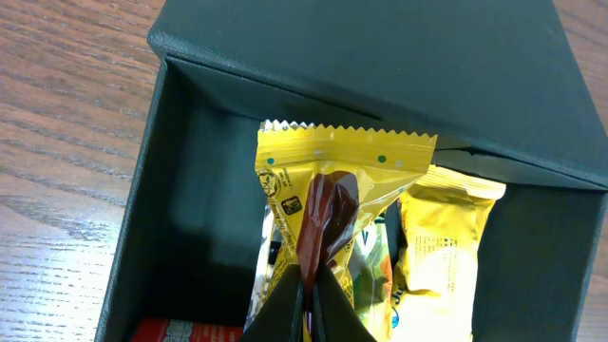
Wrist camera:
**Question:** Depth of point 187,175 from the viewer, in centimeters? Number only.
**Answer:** 17.0

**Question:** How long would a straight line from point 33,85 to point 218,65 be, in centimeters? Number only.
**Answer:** 12.5

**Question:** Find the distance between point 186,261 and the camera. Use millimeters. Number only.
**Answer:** 172

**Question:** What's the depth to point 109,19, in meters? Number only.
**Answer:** 0.161

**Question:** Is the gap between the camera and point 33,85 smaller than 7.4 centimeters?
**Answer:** No

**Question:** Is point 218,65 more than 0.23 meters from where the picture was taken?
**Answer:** No

